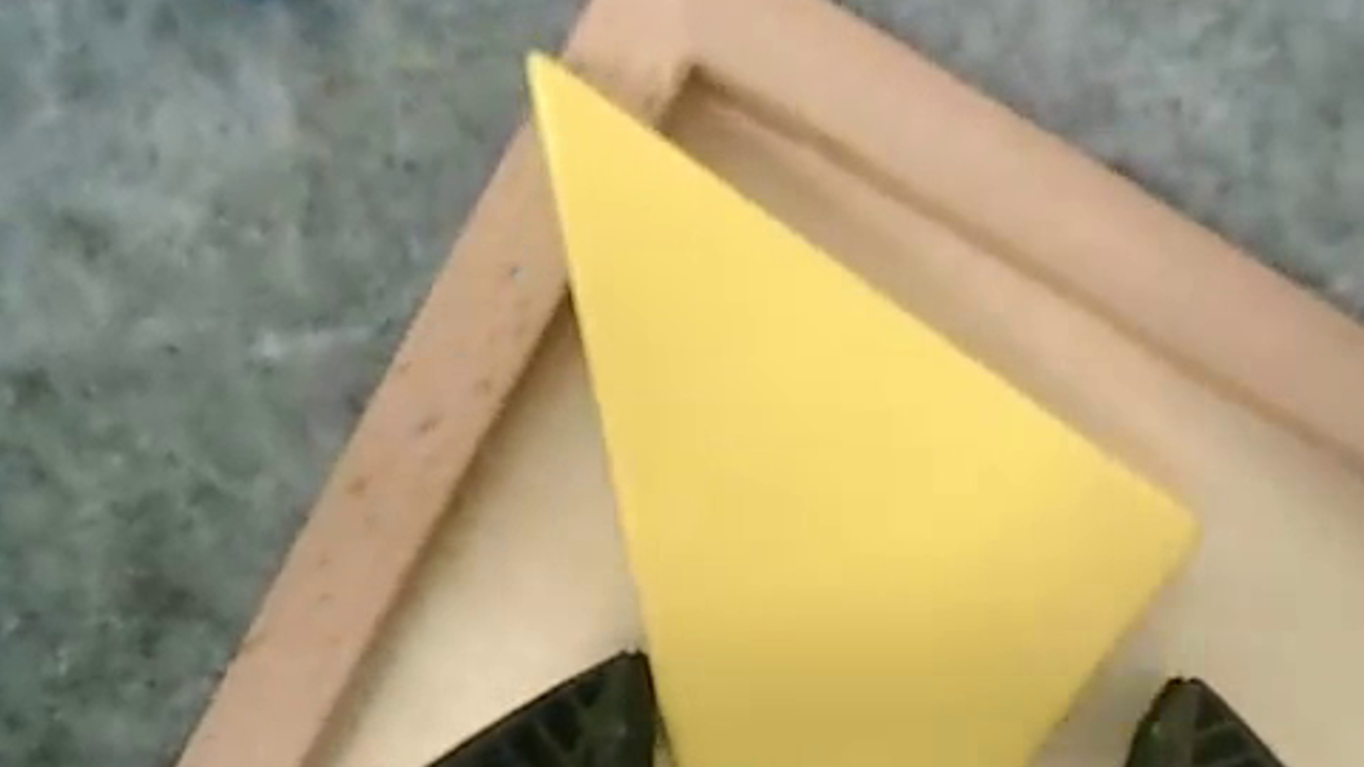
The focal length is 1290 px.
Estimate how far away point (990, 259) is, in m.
0.119
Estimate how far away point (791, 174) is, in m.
0.117
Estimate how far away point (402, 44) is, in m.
0.115
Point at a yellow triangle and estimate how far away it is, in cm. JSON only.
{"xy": [890, 563], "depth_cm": 11.4}
